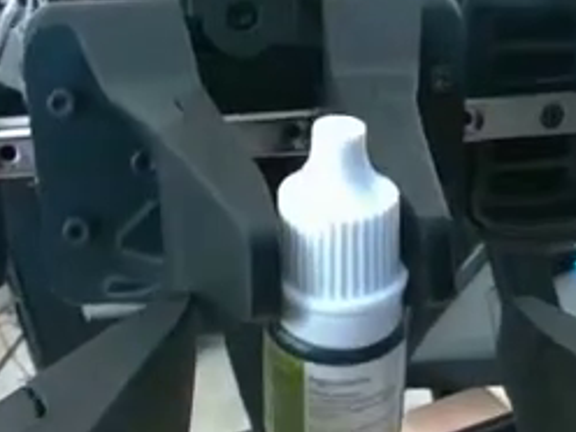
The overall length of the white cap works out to 2.2 cm.
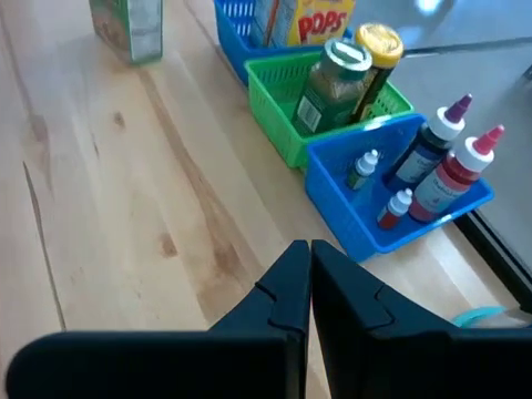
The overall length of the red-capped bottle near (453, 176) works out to 11.7 cm.
